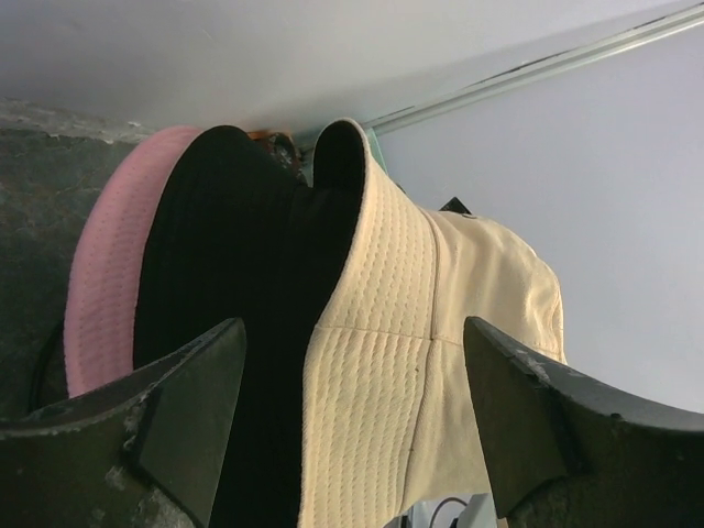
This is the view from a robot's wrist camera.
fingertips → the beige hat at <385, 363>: 3.7 cm
